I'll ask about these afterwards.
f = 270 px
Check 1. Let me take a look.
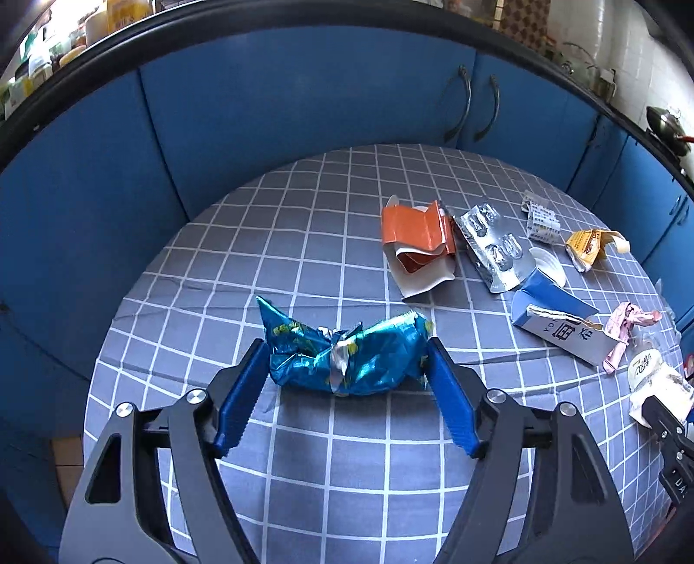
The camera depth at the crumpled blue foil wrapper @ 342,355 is 105 millimetres.
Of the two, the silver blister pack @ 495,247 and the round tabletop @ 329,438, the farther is the silver blister pack.
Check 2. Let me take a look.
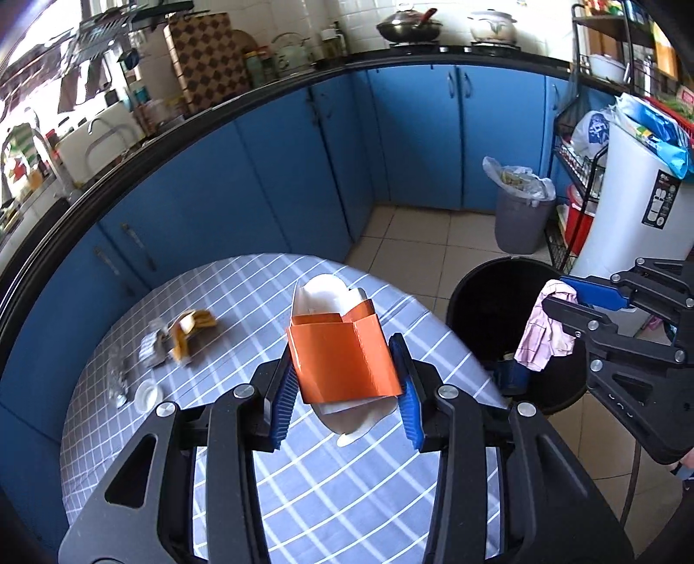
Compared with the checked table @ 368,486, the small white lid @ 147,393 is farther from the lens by 74 millimetres.
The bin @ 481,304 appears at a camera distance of 375 millimetres.
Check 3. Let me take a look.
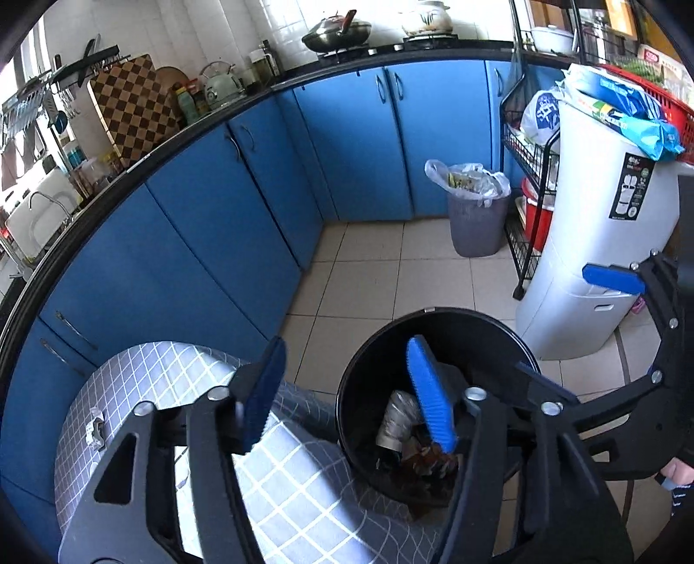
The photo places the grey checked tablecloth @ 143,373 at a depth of 258 millimetres.
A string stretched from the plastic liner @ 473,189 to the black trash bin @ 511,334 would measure 756 millimetres.
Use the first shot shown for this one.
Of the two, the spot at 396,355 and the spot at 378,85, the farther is the spot at 378,85.
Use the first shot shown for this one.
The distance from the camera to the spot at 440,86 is 247 millimetres.
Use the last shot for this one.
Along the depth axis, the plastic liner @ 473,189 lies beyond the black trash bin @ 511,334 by 592 millimetres.
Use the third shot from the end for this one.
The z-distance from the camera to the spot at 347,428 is 111 millimetres.
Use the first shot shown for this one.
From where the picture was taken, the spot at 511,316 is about 149 millimetres away.
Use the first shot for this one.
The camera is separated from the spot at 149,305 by 145 millimetres.
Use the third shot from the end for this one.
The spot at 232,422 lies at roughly 69 millimetres from the camera.
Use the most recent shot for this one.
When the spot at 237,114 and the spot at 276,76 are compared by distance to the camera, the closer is the spot at 237,114.
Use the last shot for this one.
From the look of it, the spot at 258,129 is 818 millimetres from the camera.
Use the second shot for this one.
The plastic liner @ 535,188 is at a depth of 800 millimetres.
